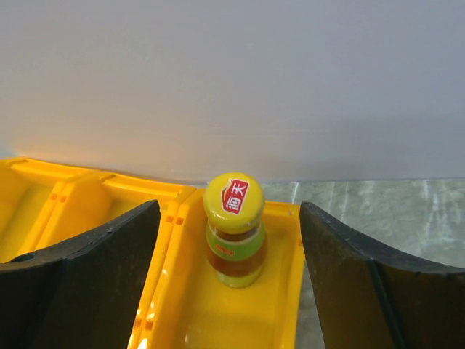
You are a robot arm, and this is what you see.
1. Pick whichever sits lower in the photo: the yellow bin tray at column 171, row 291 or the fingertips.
The yellow bin tray at column 171, row 291 is lower in the photo.
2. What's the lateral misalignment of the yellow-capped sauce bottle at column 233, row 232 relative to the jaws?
Just about 0.1 inches right.
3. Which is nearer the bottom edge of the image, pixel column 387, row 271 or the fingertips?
Pixel column 387, row 271 is closer to the bottom edge than the fingertips.
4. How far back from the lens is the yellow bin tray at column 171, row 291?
9.8 inches, roughly.
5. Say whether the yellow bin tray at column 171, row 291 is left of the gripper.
Yes
